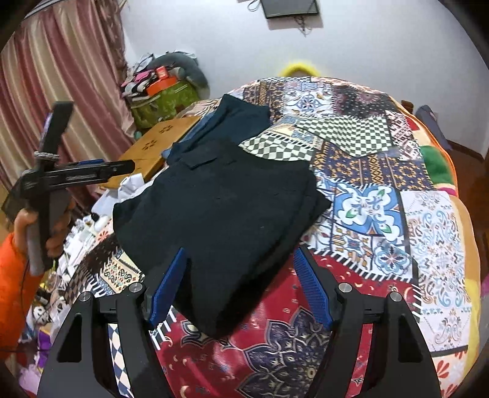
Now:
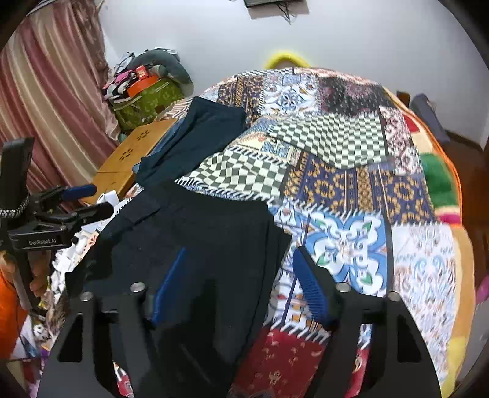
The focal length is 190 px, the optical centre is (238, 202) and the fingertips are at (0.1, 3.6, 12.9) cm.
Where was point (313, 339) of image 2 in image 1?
[355, 270]
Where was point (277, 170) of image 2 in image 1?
[306, 152]
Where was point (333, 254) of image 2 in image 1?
[358, 208]
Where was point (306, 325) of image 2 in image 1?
[349, 256]
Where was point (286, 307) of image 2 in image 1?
[330, 242]
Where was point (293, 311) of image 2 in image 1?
[335, 245]
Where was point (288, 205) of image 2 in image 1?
[319, 174]
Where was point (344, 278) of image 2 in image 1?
[369, 227]
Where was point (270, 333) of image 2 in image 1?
[323, 258]
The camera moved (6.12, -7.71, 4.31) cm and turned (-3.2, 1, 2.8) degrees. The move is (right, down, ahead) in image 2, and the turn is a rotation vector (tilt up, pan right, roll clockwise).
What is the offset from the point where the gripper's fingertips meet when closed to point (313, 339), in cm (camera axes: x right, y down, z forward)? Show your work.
Same point in image 1: (355, 270)
Lens distortion: too large to triangulate
Depth ≈ 14.1 cm
Right of the camera ≈ 7.4 cm
Down from the camera ≈ 13.5 cm
Offset = (right, down, depth) - fingertips = (7.4, 13.5, 14.1) - (0.1, 3.6, 12.9) = (7.3, 9.9, 1.2) cm
Is that point where the fingertips would close? no
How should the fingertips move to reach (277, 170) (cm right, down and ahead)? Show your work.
Same point in image 1: (306, 152)
Lens distortion: too large to triangulate
Depth ≈ 32.4 cm
Right of the camera ≈ 6.7 cm
Down from the camera ≈ -5.6 cm
Offset = (right, down, depth) - fingertips = (6.7, -5.6, 32.4) - (0.1, 3.6, 12.9) = (6.6, -9.2, 19.5) cm
Is that point where the fingertips would close? no
